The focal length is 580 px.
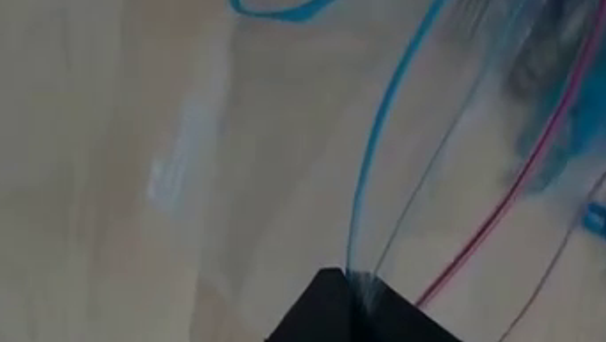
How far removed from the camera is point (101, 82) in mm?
226

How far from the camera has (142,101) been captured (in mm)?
230

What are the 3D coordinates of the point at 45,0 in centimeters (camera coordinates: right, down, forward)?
(-9.8, -6.5, 22.0)

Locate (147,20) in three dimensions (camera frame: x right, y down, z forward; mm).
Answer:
(-62, -59, 229)

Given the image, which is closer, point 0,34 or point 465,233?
point 0,34

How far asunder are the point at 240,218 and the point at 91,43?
9.1 centimetres

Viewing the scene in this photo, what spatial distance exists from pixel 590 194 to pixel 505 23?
0.304ft

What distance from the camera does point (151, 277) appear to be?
0.233 m

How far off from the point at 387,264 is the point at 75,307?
134mm

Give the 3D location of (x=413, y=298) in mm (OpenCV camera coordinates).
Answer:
(51, 59, 263)

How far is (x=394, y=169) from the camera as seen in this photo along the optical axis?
25.8 centimetres

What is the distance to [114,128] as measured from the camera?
0.747ft

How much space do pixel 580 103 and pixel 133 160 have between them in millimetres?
203

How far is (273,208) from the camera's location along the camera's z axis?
24.5 cm

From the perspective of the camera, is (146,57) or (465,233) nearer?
(146,57)

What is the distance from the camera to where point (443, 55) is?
0.261 meters

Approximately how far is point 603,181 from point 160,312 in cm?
21.7

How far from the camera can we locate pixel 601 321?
0.289 m

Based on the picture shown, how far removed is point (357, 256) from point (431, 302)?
0.044 metres

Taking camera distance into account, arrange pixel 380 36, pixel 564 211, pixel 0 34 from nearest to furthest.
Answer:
pixel 0 34
pixel 380 36
pixel 564 211

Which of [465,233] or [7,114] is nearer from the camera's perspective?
[7,114]

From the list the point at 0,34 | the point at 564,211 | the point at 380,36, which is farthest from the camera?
the point at 564,211

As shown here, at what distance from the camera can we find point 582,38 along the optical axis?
27.3 centimetres
